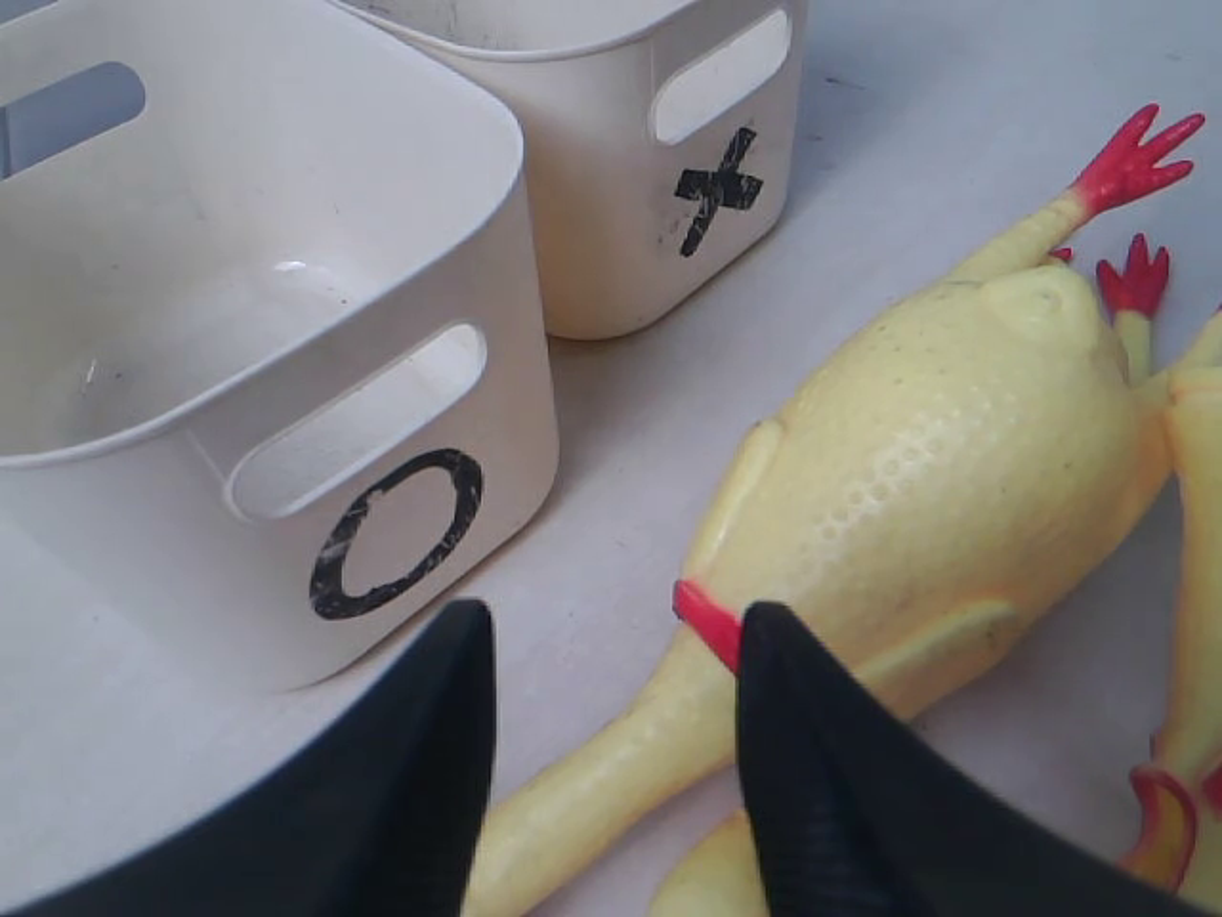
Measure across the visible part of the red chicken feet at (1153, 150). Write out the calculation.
Real span ~ 4.3 cm
Opposite edges: (1089, 215), (1188, 116)
Span in the image = sqrt((1188 - 1089)**2 + (215 - 116)**2) = 140 px
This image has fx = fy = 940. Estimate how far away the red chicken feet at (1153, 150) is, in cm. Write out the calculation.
Depth = focal length * real span / span in the image = 940 * 4.3 / 140 = 28.9 cm
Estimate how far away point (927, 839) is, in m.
0.07
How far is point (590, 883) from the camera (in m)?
0.27
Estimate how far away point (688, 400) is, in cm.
39.2
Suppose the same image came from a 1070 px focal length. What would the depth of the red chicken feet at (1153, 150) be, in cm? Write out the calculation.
Depth = focal length * real span / span in the image = 1070 * 4.3 / 140 = 32.9 cm
